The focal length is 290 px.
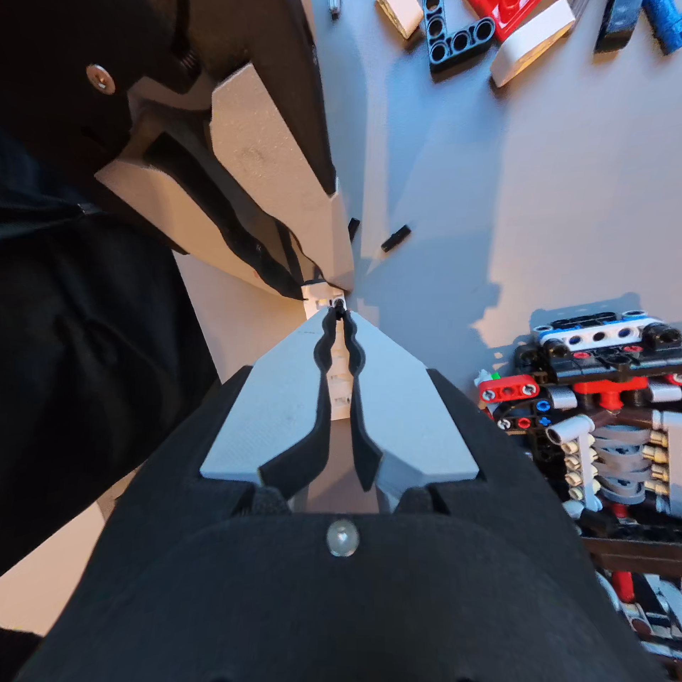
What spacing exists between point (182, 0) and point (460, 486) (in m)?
0.122

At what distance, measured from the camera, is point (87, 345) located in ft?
0.661

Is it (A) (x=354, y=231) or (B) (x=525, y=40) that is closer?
(B) (x=525, y=40)

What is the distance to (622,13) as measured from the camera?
0.094 metres

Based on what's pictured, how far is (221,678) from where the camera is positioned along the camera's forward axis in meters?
0.036

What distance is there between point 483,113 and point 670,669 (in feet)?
0.725

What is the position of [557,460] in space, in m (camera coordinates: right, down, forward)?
(0.109, 0.060, 0.145)

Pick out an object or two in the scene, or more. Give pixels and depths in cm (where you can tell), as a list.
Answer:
- white panel (340, 391): 18.5 cm
- small black pin (338, 303)

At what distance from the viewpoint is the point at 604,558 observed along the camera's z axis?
0.112m

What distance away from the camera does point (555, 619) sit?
41mm

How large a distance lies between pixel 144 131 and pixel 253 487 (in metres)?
0.115

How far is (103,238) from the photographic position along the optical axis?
204 millimetres

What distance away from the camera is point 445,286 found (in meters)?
0.148

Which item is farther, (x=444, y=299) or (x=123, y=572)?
(x=444, y=299)

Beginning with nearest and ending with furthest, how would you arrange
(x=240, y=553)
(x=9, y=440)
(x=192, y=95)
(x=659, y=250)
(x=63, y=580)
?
(x=240, y=553)
(x=192, y=95)
(x=659, y=250)
(x=9, y=440)
(x=63, y=580)

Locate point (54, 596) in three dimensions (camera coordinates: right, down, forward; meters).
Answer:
(-1.438, 1.283, 1.436)

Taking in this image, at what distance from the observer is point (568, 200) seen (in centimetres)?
12.0

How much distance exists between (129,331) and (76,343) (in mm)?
32
